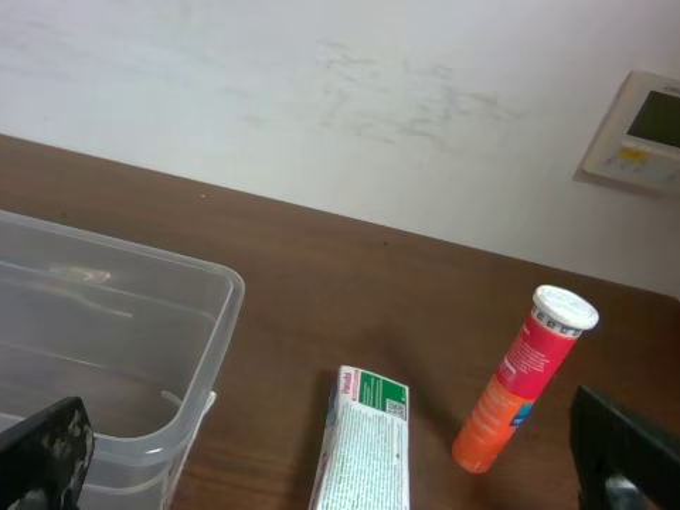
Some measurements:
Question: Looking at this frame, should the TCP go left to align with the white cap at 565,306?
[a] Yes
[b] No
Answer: [b]

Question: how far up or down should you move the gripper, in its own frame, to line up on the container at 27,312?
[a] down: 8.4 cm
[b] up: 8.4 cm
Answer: [a]

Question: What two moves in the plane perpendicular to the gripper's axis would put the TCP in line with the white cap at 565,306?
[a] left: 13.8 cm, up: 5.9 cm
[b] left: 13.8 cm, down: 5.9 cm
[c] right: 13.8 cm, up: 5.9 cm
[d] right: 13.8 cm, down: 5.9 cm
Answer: [d]

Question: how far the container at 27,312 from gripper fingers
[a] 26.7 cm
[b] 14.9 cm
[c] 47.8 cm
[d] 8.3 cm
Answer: [a]

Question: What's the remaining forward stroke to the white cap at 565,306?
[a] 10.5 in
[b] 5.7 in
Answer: [b]

